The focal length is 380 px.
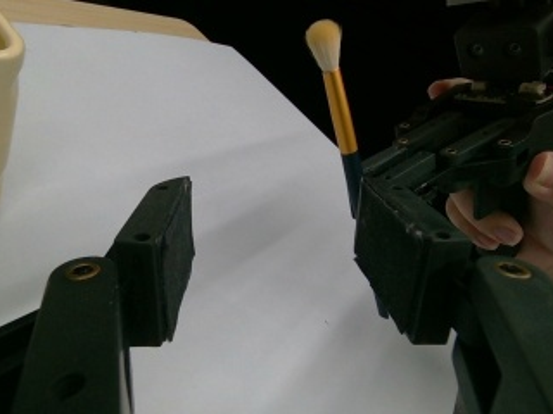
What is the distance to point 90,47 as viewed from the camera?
0.363 metres

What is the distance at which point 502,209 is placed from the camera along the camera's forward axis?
0.753 feet

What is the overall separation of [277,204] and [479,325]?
0.969 ft

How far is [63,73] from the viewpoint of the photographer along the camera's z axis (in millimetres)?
314

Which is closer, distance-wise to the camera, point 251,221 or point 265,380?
point 265,380

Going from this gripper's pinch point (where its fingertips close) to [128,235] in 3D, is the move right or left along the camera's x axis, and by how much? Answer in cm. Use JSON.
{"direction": "left", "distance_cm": 2.9}

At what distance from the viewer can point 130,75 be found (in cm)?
37.0

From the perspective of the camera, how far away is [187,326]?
22.5cm

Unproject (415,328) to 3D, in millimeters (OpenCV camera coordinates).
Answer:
(30, 27, 84)

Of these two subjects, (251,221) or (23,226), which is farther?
(251,221)

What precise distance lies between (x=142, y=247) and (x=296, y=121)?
467 millimetres

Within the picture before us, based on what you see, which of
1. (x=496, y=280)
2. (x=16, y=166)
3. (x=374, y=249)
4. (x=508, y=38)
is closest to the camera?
(x=496, y=280)

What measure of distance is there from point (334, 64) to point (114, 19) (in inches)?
17.35

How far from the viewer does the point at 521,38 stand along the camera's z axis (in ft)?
0.622

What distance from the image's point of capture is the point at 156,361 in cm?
20.0

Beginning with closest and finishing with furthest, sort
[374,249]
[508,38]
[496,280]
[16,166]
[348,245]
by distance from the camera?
[496,280]
[374,249]
[508,38]
[16,166]
[348,245]

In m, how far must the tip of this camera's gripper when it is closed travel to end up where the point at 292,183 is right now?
0.299

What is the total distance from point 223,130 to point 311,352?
9.55 inches

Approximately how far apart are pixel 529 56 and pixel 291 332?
0.704 ft

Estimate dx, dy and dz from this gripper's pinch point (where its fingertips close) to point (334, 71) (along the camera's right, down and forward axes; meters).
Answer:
(0.025, -0.048, 0.039)

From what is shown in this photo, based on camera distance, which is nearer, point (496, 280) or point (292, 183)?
point (496, 280)

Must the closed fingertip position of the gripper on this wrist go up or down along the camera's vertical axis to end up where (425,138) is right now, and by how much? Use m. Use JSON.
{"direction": "up", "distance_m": 0.032}

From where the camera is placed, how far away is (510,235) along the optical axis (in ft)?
0.743

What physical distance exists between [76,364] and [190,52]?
19.44 inches

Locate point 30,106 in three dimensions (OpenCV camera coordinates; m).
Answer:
(-0.185, -0.076, 0.268)

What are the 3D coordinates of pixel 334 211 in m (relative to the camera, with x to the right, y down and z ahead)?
(0.063, 0.005, 0.417)

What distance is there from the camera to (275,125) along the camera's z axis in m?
0.478
